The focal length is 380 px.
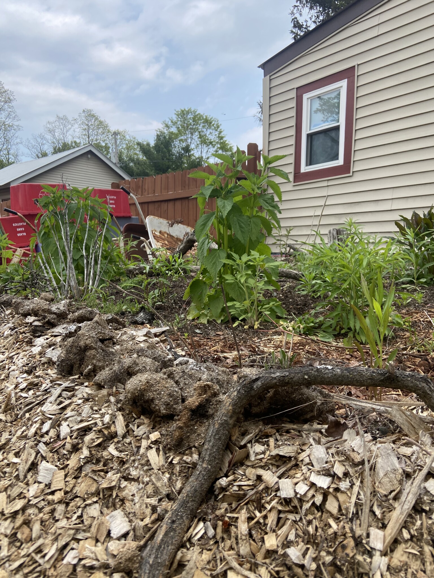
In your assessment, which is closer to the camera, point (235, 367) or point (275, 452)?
point (275, 452)

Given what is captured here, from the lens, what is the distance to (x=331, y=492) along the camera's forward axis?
114 cm

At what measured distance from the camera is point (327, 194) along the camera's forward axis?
20.2 ft

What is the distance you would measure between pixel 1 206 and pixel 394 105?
1392 cm

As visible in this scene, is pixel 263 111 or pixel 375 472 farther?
pixel 263 111

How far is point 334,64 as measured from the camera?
6.00m

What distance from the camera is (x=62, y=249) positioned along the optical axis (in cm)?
364

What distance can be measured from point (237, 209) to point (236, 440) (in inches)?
62.3

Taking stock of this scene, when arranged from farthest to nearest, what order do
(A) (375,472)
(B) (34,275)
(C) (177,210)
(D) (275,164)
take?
(C) (177,210), (D) (275,164), (B) (34,275), (A) (375,472)

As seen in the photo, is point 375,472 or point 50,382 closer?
point 375,472

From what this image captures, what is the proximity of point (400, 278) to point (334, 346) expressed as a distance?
190cm

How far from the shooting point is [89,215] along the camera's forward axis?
12.1ft

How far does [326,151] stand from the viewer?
623 centimetres

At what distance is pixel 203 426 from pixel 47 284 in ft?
9.41

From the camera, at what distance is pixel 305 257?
4.12 metres

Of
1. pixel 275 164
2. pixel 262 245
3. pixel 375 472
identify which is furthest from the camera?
pixel 275 164

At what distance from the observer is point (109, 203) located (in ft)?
24.5

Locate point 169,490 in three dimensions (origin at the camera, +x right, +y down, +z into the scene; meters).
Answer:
(-0.16, 0.66, 1.23)

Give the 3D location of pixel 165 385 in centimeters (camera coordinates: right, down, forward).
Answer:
(-21, 39, 154)

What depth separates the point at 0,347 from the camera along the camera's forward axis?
2535 mm

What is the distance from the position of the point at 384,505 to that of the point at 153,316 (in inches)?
85.3

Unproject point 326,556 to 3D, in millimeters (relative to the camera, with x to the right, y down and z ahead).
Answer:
(284, 694, 976)

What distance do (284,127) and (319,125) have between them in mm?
735
